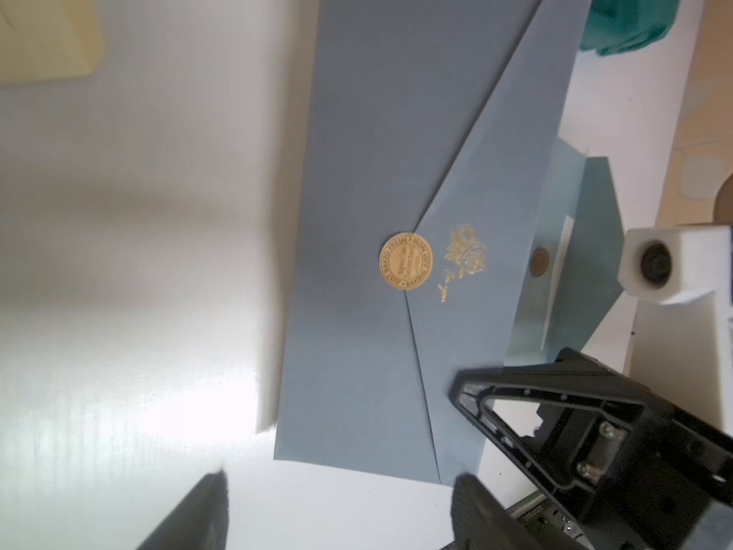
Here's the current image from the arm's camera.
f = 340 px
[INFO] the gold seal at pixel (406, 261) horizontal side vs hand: right
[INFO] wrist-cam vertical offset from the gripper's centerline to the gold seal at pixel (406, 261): up 3.0 cm
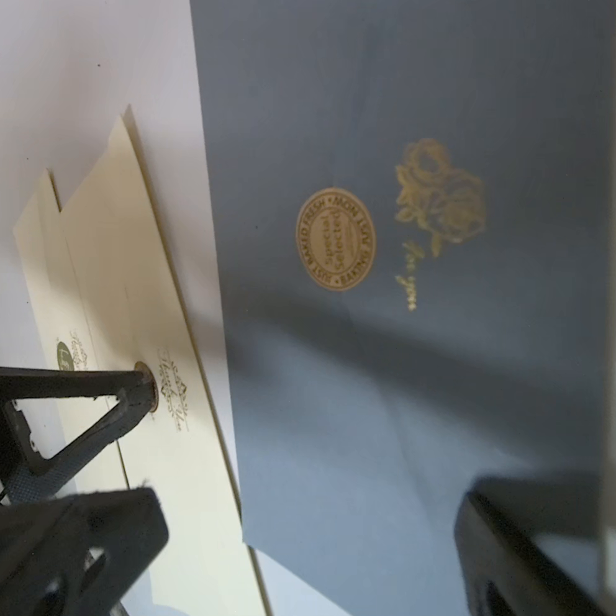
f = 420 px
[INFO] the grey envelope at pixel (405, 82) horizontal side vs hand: right
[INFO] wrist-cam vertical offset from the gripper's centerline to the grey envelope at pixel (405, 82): up 8.4 cm
